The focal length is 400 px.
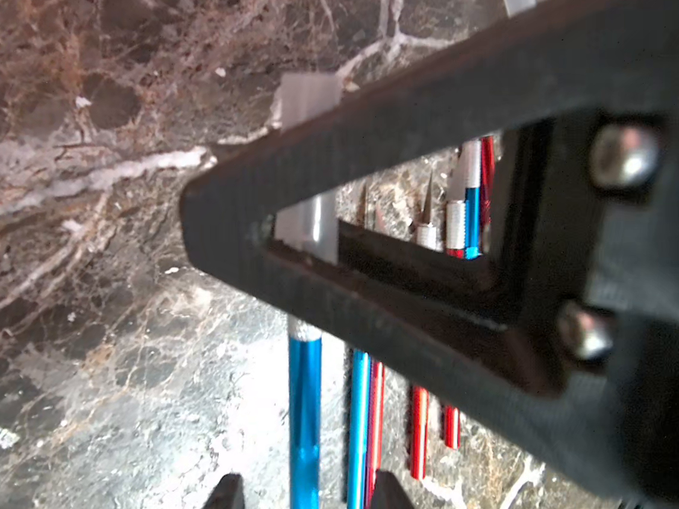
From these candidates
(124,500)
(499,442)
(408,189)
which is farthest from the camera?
(499,442)

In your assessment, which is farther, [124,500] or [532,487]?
[532,487]

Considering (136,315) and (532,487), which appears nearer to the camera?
(136,315)

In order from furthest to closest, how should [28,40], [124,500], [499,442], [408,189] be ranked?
[499,442] > [408,189] > [124,500] > [28,40]

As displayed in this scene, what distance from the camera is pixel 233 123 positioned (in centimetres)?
14.8

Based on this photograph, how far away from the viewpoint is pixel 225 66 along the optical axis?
0.475 ft

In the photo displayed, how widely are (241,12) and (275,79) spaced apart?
0.024m

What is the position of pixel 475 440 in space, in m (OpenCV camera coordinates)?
(0.072, 0.094, 0.223)

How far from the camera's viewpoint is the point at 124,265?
133 mm

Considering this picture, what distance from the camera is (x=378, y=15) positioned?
0.572 feet

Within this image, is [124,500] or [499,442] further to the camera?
[499,442]

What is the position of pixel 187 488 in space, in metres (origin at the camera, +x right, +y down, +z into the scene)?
(-0.059, 0.085, 0.149)

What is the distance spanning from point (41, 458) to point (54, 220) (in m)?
0.074

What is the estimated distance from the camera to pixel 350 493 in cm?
18.1

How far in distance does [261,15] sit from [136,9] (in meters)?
0.043

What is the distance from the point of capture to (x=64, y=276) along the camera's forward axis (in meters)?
0.124

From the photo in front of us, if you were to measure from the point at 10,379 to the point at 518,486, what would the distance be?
25.9cm

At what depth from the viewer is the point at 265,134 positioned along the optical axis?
154mm

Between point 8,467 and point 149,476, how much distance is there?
45mm

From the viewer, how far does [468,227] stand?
0.198m

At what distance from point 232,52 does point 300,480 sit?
133 millimetres

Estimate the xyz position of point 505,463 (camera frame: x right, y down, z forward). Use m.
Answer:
(0.093, 0.112, 0.237)

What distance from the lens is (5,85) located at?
114 mm
